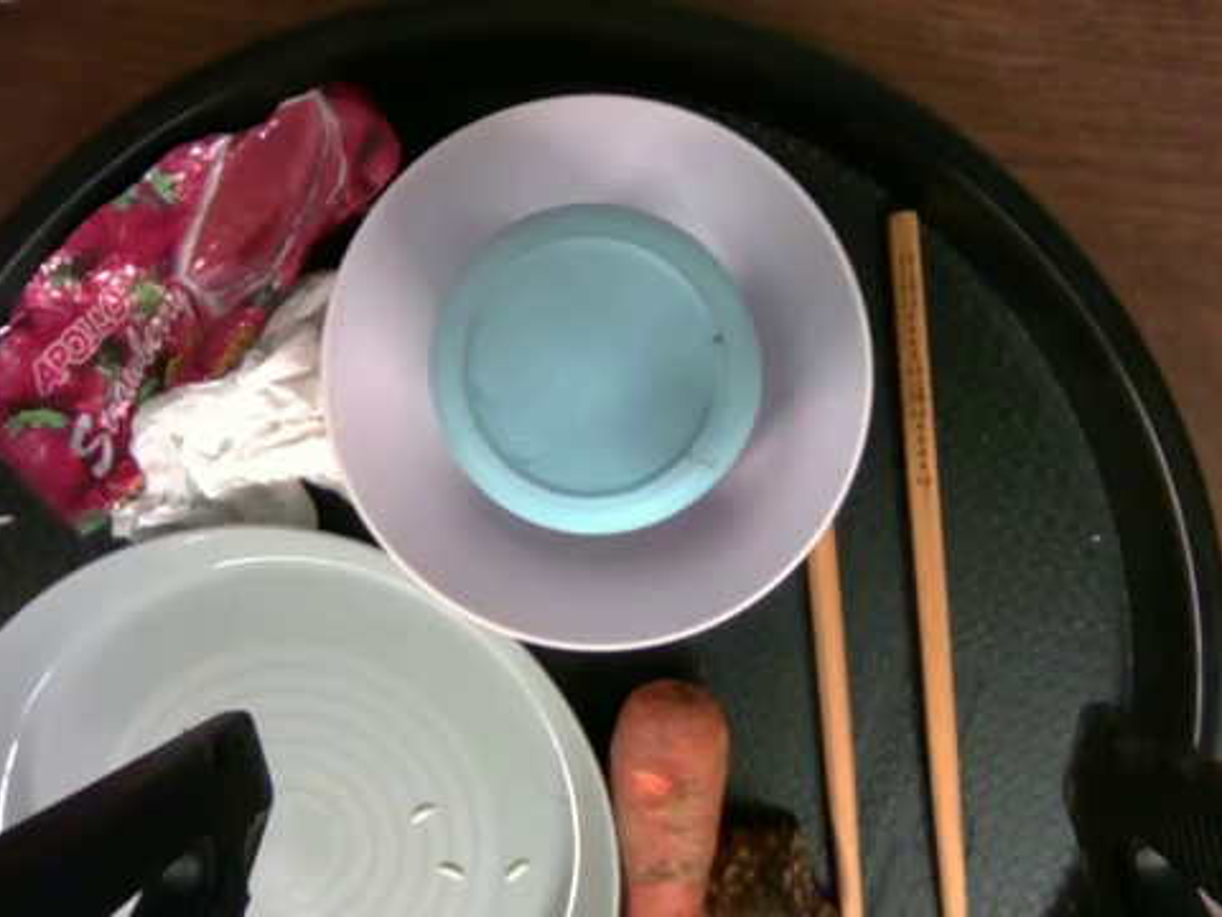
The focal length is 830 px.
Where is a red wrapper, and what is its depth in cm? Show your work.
Pixel: (143, 309)
Opposite edges: (14, 464), (345, 87)
Size in the image = sqrt((345 - 14)**2 + (464 - 87)**2) = 502 px
Actual size ~ 12.9 cm
Depth = focal length * actual size / size in the image = 830 * 12.9 / 502 = 21.3 cm
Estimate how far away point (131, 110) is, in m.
0.204
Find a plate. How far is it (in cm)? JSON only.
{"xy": [444, 803], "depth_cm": 22.7}
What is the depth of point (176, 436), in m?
0.190
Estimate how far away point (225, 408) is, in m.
0.190
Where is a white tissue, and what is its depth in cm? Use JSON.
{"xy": [227, 447], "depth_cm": 19.8}
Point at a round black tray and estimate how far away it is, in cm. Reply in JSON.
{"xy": [1088, 594], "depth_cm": 23.2}
